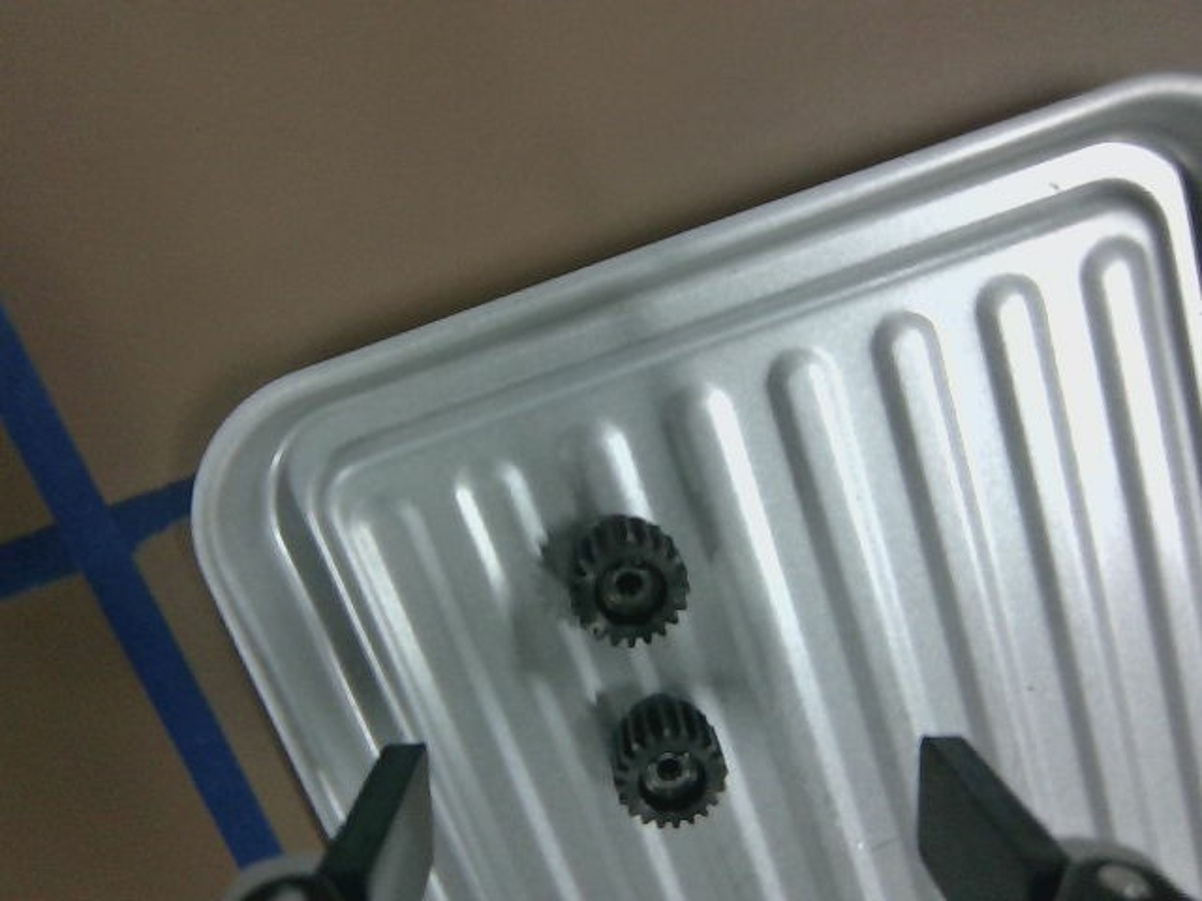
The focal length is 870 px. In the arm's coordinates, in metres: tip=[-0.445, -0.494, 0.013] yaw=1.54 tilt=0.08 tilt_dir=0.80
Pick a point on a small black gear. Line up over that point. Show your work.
Small black gear: at (669, 764)
Going straight down, the gripper lands at: (669, 764)
Error right in the picture ~ 0.001 m
Error up in the picture ~ -0.003 m
Picture right, in the arm's axes = (cos(yaw), sin(yaw)) = (cos(1.54), sin(1.54)) = (0.031, 1.000)
Picture up, in the arm's axes = (-sin(yaw), cos(yaw)) = (-1.000, 0.031)
Move = error right * picture right + error up * picture up = 0.001 * (0.031, 1.000) + (-0.003) * (-1.000, 0.031) = (0.003, 0.001) m
New position = tip + move = (-0.445, -0.494) + (0.003, 0.001) = (-0.442, -0.493) m
Distance to move = sqrt(0.003**2 + 0.001**2) = 0.003 m
Lined up to begin with (within 0.02 m)? 0.003 < 0.02, so yes
